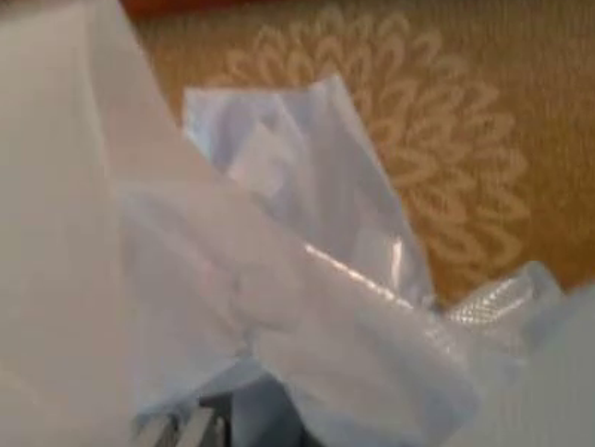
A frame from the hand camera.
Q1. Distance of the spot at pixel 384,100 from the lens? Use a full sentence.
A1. The photo places the spot at pixel 384,100 at a depth of 632 mm.

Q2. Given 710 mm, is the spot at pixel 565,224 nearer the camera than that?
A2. yes

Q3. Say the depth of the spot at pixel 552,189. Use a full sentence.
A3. In camera coordinates, the spot at pixel 552,189 has a depth of 555 mm.

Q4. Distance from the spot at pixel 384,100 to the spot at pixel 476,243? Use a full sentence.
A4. The Euclidean distance from the spot at pixel 476,243 to the spot at pixel 384,100 measures 181 mm.

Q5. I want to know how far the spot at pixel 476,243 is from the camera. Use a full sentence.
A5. In camera coordinates, the spot at pixel 476,243 has a depth of 539 mm.

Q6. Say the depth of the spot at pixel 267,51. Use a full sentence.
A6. From the viewpoint of this photo, the spot at pixel 267,51 is 695 mm away.

